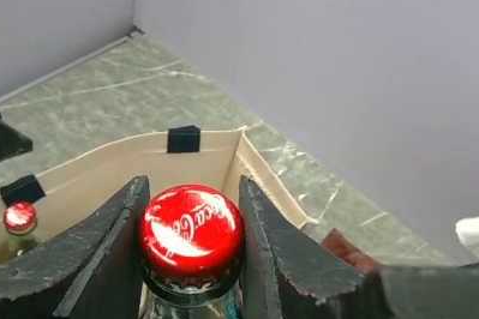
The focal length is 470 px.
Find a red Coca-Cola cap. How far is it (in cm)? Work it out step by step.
Location: (21, 216)
Opposite edges: (4, 217), (35, 217)
Size in pixels = 35 − 4 = 31 px
Physical size ≈ 2.6 cm
Distance = focal length × physical size ÷ size in pixels = 470 × 2.6 ÷ 31 = 39.4 cm
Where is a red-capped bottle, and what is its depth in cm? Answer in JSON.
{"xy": [202, 257], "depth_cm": 8.4}
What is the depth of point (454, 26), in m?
0.615
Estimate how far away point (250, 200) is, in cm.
12.2
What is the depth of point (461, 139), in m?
0.679
